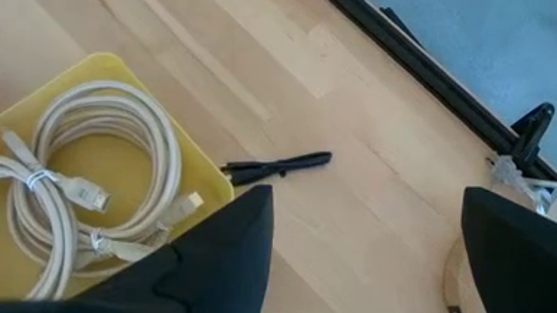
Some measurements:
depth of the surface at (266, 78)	503 mm.
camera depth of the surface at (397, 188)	476 mm.
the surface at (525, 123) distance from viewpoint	487 mm.
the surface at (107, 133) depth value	462 mm.
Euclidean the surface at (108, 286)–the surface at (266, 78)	449 mm.
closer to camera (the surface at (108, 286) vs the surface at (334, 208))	The surface at (108, 286).
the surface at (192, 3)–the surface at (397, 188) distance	301 mm.
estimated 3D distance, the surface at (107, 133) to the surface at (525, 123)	433 mm.
